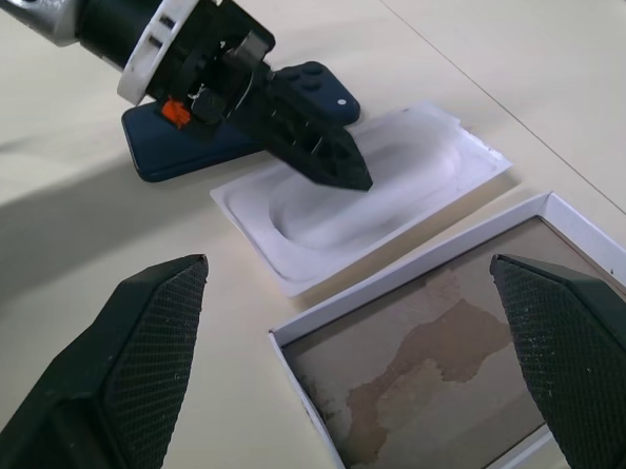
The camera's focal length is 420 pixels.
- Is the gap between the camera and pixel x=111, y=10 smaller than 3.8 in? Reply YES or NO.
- NO.
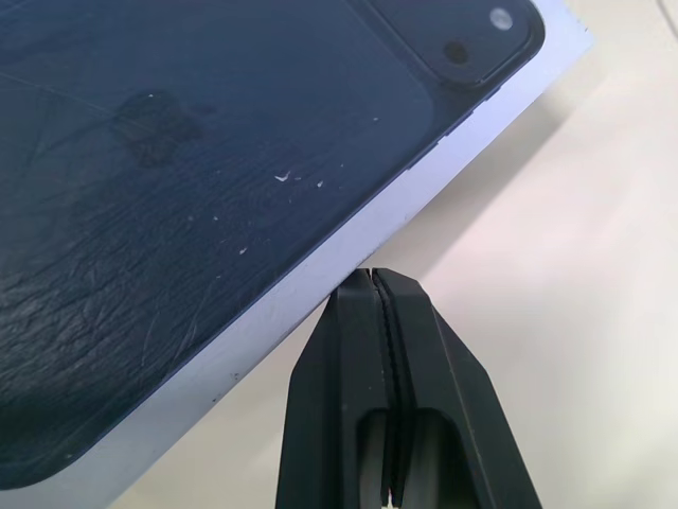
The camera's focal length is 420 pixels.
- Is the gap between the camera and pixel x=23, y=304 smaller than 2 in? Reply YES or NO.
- NO.
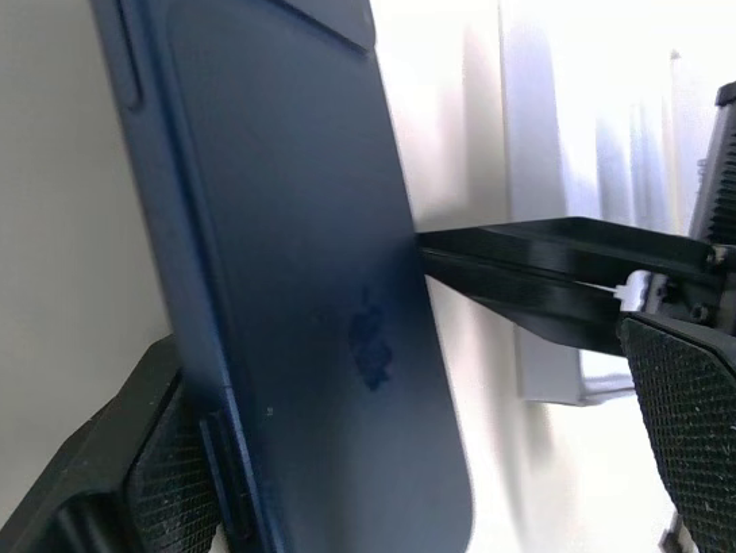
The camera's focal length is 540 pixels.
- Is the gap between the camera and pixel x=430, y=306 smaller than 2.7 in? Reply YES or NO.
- NO.
